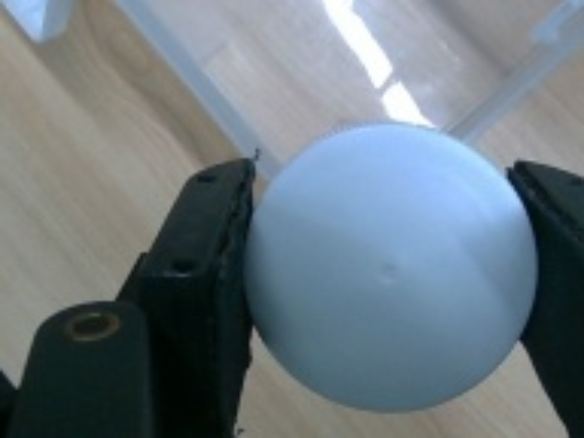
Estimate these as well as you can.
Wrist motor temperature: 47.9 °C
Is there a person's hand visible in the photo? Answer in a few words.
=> No, there isn't.
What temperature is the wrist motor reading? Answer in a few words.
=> 47.9 °C
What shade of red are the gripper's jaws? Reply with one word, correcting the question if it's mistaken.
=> Black
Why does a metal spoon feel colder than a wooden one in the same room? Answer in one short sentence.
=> Metal conducts heat away from your hand faster than wood does.
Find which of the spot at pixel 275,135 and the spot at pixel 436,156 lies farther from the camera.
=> That would be the spot at pixel 275,135.
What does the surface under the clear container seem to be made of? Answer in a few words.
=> Light wood or wood-look material
